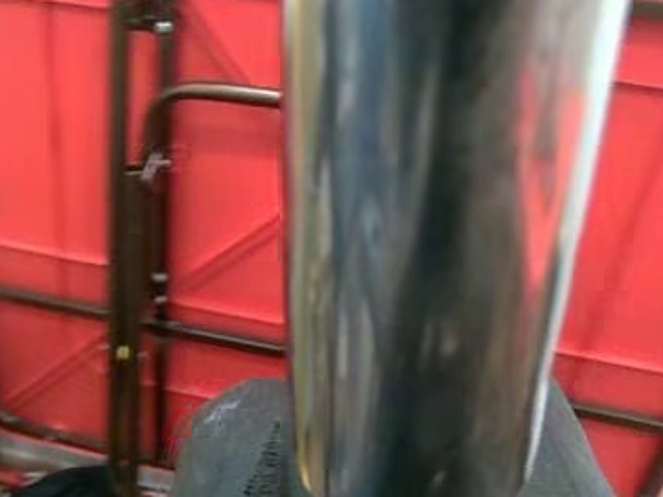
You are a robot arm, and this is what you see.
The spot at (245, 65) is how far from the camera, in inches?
About 28.3 in.

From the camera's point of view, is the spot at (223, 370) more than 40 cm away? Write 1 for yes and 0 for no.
1

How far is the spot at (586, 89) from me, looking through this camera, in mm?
About 50 mm.

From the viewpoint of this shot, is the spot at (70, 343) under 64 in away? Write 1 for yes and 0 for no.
1

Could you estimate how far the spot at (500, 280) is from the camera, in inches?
About 2.1 in.

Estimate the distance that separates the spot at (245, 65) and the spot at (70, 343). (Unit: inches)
About 16.2 in.

